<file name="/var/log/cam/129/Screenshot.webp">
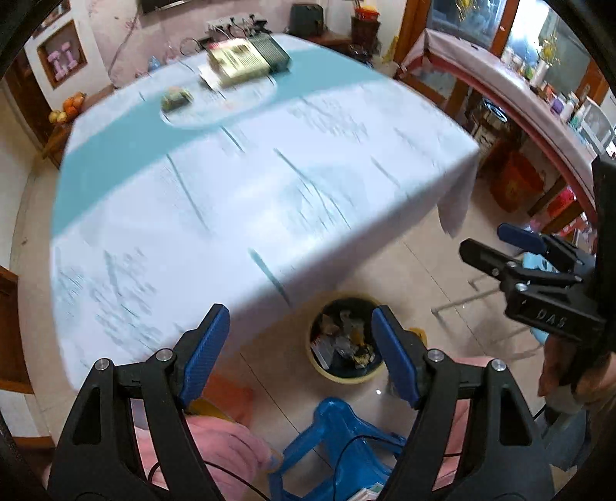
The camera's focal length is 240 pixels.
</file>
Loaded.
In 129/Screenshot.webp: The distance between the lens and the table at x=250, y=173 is 244 millimeters.
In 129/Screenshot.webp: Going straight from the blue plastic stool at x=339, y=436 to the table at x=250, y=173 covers 632 millimeters.
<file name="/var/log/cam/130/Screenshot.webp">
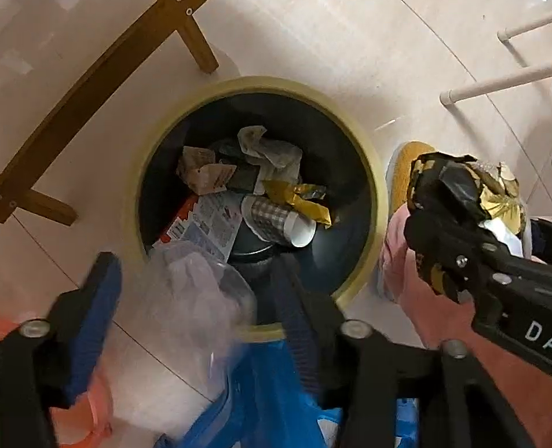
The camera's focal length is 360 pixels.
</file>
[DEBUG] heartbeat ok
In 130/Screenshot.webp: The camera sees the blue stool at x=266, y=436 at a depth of 378 millimeters.
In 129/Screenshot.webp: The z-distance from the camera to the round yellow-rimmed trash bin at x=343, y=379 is 522 millimeters.
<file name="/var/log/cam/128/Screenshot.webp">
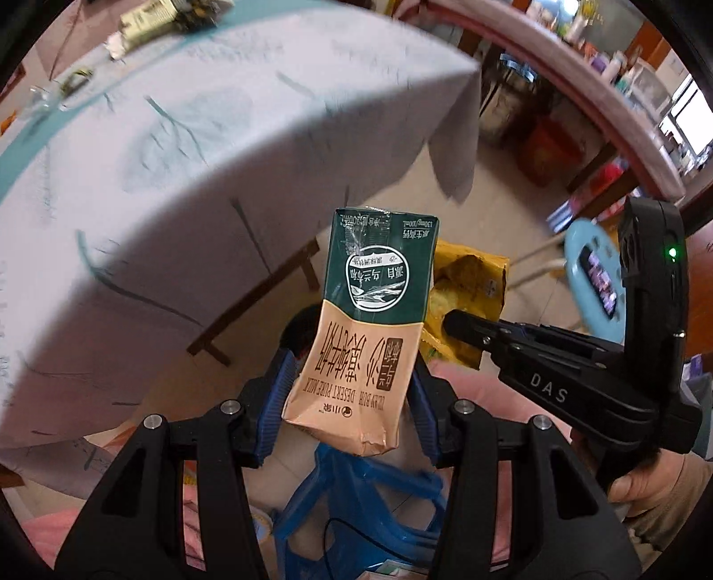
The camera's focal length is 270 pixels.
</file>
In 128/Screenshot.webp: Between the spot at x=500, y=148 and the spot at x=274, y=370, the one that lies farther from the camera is the spot at x=500, y=148.
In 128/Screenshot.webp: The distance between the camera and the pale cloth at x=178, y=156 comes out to 126 millimeters.
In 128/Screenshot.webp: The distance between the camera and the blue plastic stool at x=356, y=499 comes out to 354 millimeters.
